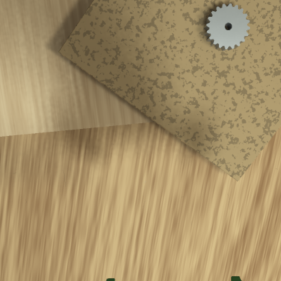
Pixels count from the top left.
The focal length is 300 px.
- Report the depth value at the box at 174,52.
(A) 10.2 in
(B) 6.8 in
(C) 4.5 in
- A
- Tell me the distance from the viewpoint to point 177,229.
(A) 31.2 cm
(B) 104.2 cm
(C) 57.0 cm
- A
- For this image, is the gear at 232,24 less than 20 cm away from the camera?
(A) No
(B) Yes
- A
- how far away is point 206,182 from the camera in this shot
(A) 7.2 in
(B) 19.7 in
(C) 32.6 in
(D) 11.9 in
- D
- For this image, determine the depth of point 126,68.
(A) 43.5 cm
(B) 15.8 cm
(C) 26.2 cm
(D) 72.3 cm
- C
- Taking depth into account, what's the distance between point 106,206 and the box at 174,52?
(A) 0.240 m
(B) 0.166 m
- B
